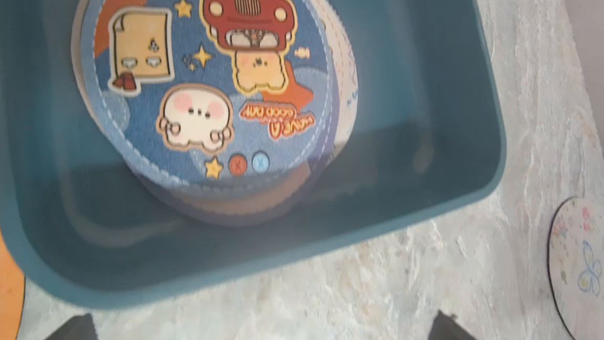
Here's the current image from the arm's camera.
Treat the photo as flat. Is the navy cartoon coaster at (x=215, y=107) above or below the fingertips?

Above.

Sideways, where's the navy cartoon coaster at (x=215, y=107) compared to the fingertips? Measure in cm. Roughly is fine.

Left by 3 centimetres.

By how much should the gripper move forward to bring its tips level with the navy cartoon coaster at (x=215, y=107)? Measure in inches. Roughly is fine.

6 inches.

